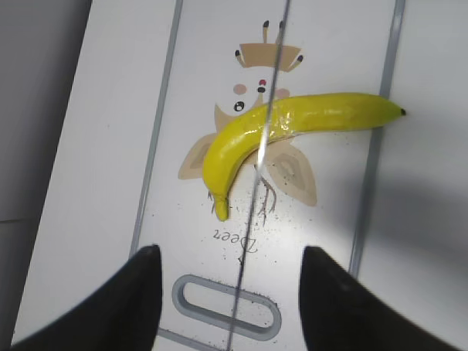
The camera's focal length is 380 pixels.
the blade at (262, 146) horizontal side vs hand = right
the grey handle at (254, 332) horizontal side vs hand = right
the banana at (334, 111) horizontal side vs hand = right
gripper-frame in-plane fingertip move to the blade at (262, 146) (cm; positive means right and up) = 3.2, -2.4
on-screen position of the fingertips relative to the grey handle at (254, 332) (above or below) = above
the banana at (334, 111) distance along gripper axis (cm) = 21.0
